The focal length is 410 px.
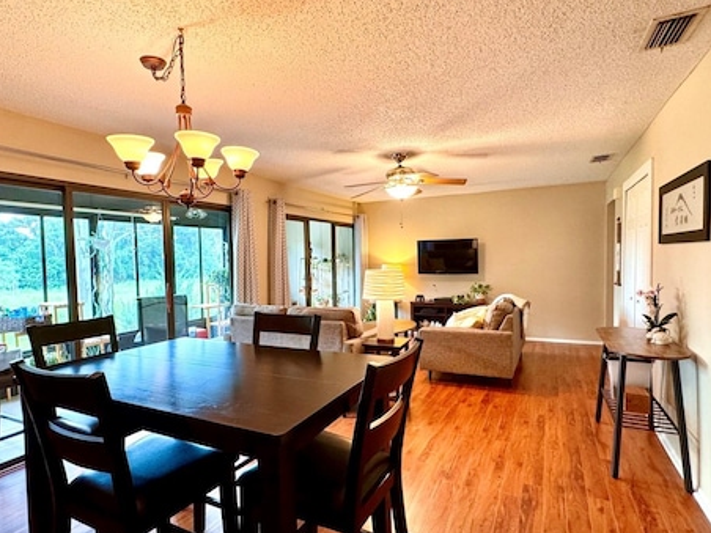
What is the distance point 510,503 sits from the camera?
2.30 metres

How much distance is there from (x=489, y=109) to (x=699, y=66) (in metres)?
1.14

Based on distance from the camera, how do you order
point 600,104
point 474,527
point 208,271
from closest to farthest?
point 474,527, point 600,104, point 208,271

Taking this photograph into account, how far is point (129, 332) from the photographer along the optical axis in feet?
12.4

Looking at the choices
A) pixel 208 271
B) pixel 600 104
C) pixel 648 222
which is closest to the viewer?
pixel 600 104

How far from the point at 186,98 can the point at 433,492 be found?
2.90 metres

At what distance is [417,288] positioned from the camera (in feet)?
24.7

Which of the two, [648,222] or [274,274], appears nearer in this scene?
[648,222]

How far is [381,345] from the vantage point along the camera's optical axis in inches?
147

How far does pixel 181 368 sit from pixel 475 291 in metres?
5.76

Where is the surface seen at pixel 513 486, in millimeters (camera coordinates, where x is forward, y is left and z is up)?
(2475, -936, -1313)

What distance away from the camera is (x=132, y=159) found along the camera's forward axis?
5.91 feet

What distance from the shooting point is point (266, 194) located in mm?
5309

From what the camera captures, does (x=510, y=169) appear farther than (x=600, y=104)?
Yes

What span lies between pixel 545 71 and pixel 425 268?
4998mm

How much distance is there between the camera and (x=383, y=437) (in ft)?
4.47

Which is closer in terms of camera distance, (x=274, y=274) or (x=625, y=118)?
(x=625, y=118)

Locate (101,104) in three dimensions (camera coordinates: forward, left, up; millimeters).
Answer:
(2732, 1713, 1087)

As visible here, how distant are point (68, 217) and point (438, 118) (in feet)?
9.75

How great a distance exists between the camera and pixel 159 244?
398cm

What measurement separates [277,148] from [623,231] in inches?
153

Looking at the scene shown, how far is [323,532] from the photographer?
6.81ft

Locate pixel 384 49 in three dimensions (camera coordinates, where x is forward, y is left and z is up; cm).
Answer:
(216, -14, 111)
